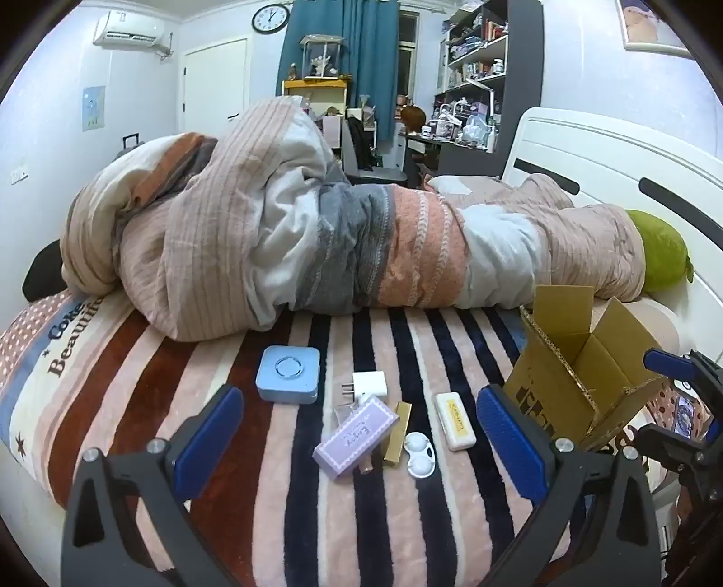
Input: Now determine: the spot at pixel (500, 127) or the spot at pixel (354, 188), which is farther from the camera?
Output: the spot at pixel (500, 127)
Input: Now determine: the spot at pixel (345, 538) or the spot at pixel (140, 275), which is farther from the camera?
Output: the spot at pixel (140, 275)
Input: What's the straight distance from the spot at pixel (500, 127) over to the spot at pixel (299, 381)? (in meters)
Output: ~1.597 m
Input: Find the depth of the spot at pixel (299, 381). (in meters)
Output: ~0.336 m
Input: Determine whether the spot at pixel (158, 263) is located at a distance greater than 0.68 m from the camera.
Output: no
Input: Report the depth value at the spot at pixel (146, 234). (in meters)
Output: ~0.341 m
